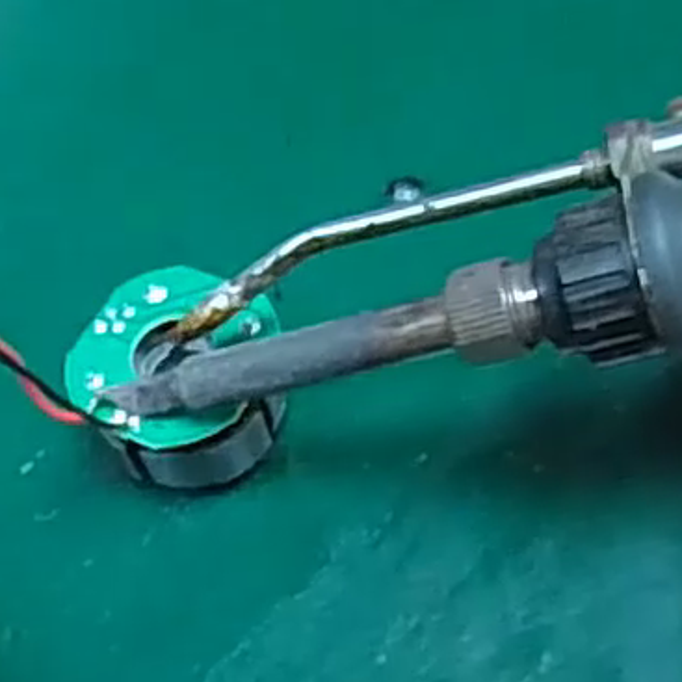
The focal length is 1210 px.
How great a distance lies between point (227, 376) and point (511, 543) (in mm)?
52

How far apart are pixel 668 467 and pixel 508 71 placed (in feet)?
0.31

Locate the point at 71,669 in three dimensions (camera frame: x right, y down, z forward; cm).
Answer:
(-3.9, 4.8, 18.4)

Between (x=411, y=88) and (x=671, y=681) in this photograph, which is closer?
(x=671, y=681)

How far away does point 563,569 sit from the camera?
0.18m

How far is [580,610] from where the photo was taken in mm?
177

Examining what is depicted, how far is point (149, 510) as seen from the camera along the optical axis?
0.20 metres

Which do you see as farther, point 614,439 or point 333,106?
point 333,106

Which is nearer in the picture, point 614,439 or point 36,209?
point 614,439

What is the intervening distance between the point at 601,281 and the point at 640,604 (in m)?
0.06

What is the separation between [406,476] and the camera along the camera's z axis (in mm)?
194

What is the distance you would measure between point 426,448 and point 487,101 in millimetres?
80

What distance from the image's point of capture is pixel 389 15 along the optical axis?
0.832 ft

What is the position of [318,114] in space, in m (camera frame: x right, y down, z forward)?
(-0.004, -0.046, 0.242)

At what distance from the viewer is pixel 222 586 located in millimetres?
188

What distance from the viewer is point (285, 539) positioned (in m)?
0.19

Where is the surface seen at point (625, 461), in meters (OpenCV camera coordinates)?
(0.045, 0.019, 0.190)

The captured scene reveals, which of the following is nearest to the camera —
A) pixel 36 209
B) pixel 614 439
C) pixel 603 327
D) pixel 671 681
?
pixel 603 327

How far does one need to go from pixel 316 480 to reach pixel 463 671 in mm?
39

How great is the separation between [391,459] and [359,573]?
20 mm

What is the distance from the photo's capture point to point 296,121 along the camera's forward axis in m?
0.24

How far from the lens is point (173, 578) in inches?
7.49

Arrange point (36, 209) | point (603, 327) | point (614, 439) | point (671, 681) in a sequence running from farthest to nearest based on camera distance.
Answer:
point (36, 209)
point (614, 439)
point (671, 681)
point (603, 327)
